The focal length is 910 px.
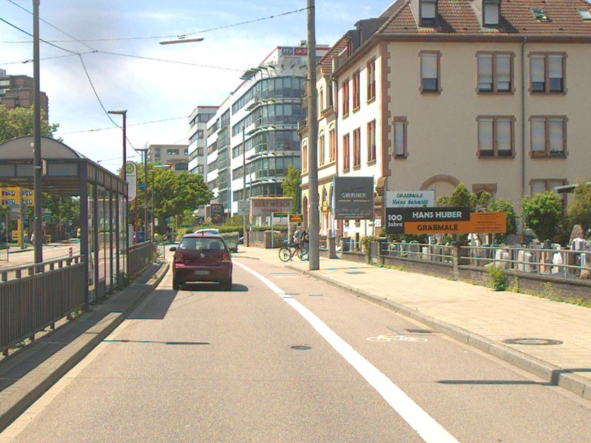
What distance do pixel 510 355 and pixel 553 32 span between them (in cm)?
4236

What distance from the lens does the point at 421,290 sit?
74.1 feet

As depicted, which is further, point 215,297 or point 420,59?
point 420,59

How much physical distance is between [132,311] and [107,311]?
2.53ft

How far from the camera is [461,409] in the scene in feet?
27.2

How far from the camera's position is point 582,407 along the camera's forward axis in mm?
8452

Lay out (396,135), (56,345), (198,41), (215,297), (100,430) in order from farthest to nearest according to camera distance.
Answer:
(396,135) > (198,41) > (215,297) > (56,345) > (100,430)

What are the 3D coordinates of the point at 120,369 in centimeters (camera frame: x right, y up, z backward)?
(-199, -160, -1023)

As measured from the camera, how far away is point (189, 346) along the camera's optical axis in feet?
41.3

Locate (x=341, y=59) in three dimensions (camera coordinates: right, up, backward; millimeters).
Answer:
(3068, 10322, -61088)

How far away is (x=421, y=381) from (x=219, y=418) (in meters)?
2.86

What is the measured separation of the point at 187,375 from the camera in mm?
9869

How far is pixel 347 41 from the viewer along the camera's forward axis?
2321 inches

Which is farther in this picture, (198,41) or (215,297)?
(198,41)

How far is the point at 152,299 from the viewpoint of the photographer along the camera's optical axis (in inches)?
836

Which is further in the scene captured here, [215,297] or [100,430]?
[215,297]

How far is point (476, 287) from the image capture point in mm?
22446

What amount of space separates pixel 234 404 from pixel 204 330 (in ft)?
20.7

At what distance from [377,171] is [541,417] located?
1681 inches

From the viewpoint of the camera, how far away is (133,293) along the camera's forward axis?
69.8ft

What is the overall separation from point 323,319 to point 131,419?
9.21m

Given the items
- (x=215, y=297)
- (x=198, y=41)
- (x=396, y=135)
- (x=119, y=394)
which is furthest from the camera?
(x=396, y=135)

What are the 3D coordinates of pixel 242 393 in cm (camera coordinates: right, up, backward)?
(-52, -161, -892)
